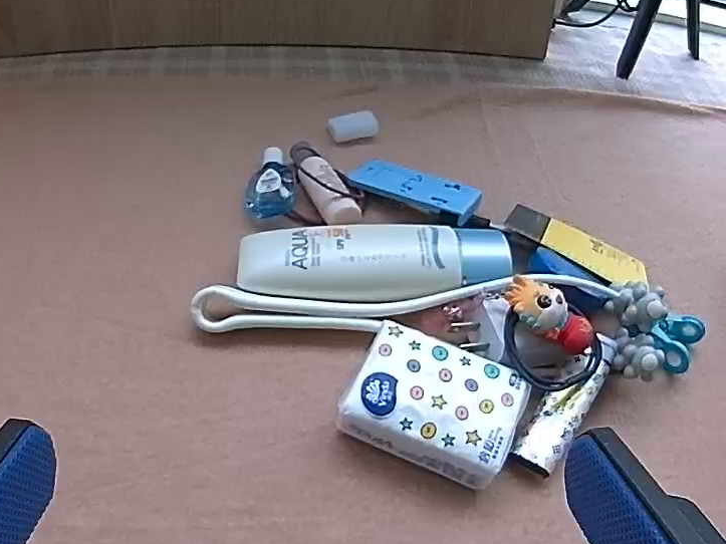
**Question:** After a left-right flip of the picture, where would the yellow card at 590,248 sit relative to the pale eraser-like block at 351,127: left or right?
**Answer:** left

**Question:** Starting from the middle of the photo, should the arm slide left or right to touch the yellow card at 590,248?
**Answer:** right

